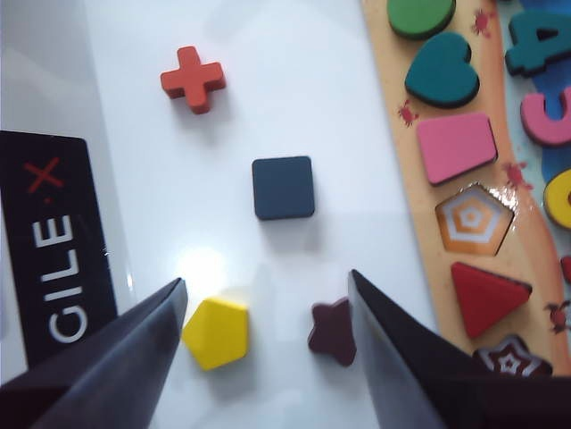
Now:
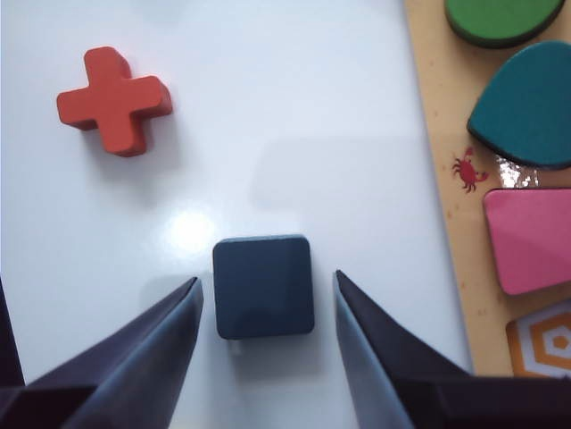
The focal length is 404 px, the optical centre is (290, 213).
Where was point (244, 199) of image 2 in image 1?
[270, 139]
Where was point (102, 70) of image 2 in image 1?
[187, 59]
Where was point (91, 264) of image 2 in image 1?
[175, 181]
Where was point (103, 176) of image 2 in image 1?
[183, 126]
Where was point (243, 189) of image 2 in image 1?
[269, 133]
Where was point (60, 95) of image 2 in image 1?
[162, 73]
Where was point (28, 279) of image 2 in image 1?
[135, 190]
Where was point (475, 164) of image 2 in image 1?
[411, 109]
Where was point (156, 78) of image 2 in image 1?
[219, 63]
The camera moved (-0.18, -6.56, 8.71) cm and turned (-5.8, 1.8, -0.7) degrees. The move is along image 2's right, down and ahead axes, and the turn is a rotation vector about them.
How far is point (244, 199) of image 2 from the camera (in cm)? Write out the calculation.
In image 1: (270, 139)
Lens distortion: small
Corrected for the turn = (270, 139) rotated by (5.8, -1.8, 0.7) degrees = (258, 95)
Parallax in y = 95 - 199 = -104 px
Pixels from centre = 95 - 213 = -118 px
Depth = (focal length * move down - pixels from centre * move ahead) / parallax = (404 * (-6.56) - (-118) * 8.71) / (-104) = (-2650.24 - (-1027.78)) / (-104) = -1622.46 / (-104) = 15.6 cm
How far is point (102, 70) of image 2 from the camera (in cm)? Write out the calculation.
In image 1: (187, 59)
Lens distortion: small
Corrected for the turn = (187, 59) rotated by (5.8, -1.8, 0.7) degrees = (171, 7)
Parallax in x = 171 - 102 = 69 px
Pixels from centre = 171 - 290 = -119 px
Depth = (focal length * move right - pixels from centre * move ahead) / parallax = (404 * (-0.18) - (-119) * 8.71) / 69 = (-72.72 - (-1036.49)) / 69 = 963.77 / 69 = 14.0 cm
